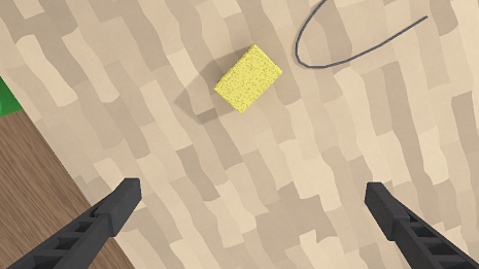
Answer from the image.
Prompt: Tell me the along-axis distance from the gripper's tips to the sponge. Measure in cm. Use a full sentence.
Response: Along the tool axis, the sponge sits beyond the tool tip by 28.4 cm.

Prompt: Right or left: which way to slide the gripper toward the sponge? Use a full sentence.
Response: The sponge lies to the gripper's left.

